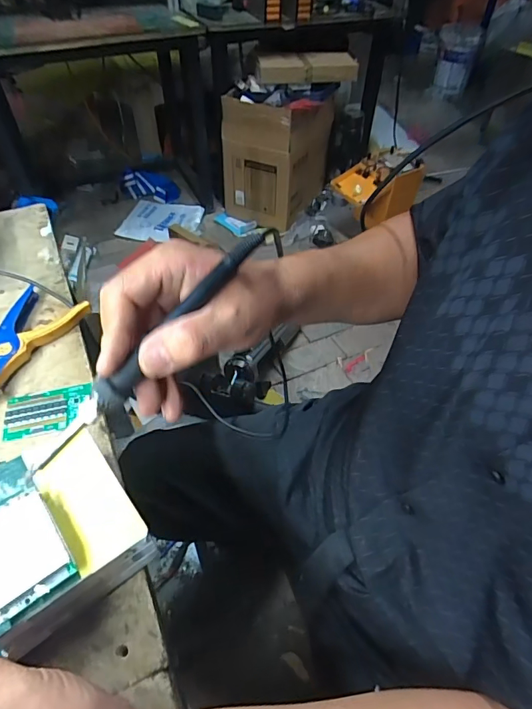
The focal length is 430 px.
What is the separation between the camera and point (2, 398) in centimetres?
45.7

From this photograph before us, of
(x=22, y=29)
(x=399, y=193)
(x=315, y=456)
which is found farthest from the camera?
(x=399, y=193)

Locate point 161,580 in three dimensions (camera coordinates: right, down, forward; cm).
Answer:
(-23.2, 50.2, 96.6)

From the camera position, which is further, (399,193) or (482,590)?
(399,193)

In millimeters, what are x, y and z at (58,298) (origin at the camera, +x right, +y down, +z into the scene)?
(-262, -70, 548)

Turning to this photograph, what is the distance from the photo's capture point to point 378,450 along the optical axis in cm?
36.7

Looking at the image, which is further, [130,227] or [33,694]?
[130,227]

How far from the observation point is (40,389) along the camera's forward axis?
475 millimetres

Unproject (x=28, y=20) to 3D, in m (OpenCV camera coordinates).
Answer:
(-0.787, -1.107, 1.441)

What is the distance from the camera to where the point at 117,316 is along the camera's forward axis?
0.250 meters

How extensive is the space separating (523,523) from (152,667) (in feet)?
0.903

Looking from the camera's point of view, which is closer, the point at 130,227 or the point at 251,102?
the point at 251,102

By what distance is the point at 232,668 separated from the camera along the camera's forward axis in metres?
0.879

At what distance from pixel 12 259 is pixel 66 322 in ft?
0.582

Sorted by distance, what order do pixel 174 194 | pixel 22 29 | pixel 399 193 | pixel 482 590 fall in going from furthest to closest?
pixel 174 194 > pixel 399 193 > pixel 22 29 > pixel 482 590

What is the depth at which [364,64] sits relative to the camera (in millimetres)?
1968

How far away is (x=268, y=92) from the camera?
158.0 centimetres

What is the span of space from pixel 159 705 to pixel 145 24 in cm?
174.3

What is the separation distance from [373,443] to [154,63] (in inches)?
90.51

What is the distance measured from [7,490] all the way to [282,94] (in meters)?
1.577

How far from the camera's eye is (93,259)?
1.722m

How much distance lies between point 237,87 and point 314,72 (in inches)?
11.54

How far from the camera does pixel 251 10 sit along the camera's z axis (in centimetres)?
147.9
